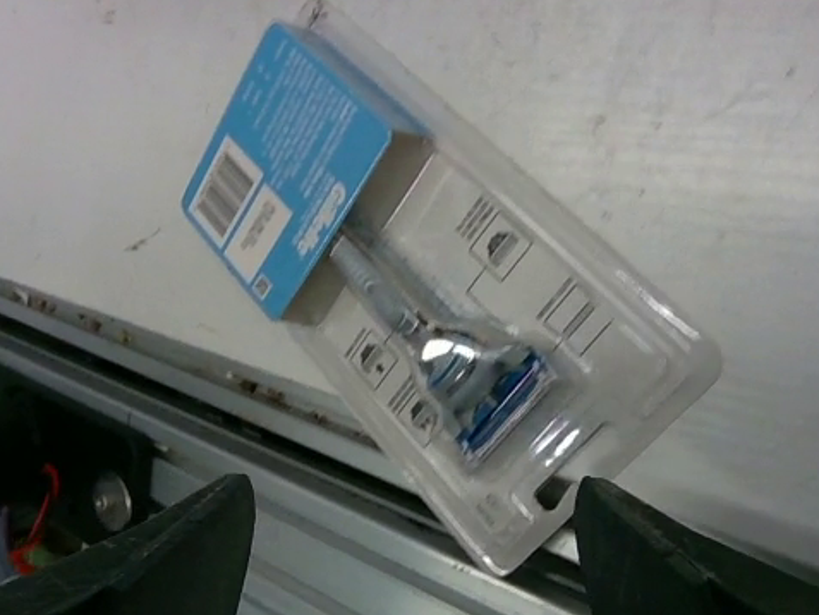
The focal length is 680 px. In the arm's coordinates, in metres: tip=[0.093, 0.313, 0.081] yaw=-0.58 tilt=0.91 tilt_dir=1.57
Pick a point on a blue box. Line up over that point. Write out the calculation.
Blue box: at (306, 129)
Going straight down, the gripper lands at: (547, 430)
Error right in the picture ≈ -0.081 m
Error up in the picture ≈ 0.096 m
Picture right, in the arm's axes = (cos(yaw), sin(yaw)) = (cos(-0.58), sin(-0.58)) = (0.836, -0.548)
Picture up, in the arm's axes = (-sin(yaw), cos(yaw)) = (0.548, 0.836)
Move = error right · picture right + error up · picture up = -0.081 · (0.836, -0.548) + 0.096 · (0.548, 0.836) = (-0.015, 0.125) m
Target = tip + move = (0.093, 0.313) + (-0.015, 0.125) = (0.078, 0.438) m
Distance to move = √((-0.015)² + 0.125²) = 0.126 m
Lined up before moving (within 0.02 m)? 0.126 ≥ 0.02, so no
